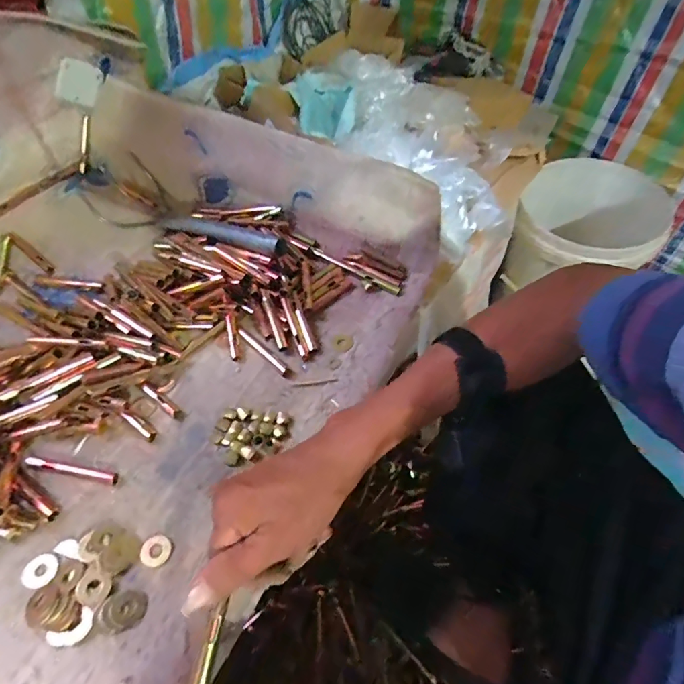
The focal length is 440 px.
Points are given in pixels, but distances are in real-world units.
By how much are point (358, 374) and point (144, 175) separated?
495 millimetres

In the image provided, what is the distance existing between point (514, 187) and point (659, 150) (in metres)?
0.33

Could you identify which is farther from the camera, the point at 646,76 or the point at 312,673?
the point at 646,76

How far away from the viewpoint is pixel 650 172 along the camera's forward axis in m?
1.05

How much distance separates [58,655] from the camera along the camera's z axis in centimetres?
32.0

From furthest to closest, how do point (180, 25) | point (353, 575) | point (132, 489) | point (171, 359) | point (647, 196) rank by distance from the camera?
point (647, 196), point (180, 25), point (353, 575), point (171, 359), point (132, 489)

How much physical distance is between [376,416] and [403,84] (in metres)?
0.69

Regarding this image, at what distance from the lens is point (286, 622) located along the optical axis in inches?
24.85

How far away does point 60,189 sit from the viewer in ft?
2.30

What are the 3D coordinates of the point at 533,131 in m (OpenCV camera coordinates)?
(0.464, -0.509, 1.059)

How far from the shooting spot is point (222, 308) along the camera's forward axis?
50.5cm

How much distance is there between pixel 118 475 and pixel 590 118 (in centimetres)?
132.3

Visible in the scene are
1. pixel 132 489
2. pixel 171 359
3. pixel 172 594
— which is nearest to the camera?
pixel 172 594

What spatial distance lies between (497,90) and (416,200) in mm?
673

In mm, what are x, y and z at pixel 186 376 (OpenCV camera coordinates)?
(-172, 38, 482)

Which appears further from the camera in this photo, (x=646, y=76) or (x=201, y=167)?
(x=646, y=76)

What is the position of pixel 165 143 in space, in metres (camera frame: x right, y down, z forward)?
(-0.261, -0.294, 0.646)

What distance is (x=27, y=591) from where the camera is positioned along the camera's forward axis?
13.57 inches

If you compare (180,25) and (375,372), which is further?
(180,25)

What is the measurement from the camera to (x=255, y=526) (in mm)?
278

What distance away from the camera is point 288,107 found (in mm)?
764

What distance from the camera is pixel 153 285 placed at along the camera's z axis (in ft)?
1.70

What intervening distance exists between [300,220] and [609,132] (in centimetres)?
98.1
